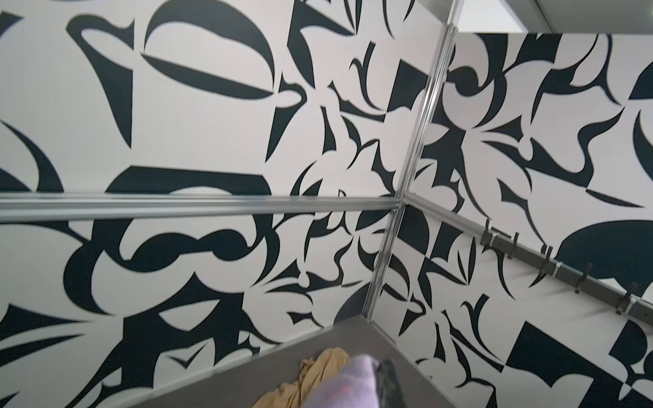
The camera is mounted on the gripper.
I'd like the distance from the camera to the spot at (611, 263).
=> Estimated at 0.535 m.
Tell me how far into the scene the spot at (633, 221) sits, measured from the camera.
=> 0.508 m or so.
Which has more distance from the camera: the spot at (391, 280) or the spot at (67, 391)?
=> The spot at (391, 280) is more distant.
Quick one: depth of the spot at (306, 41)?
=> I'd say 0.628 m.
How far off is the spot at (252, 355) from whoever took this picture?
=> 0.829 m.
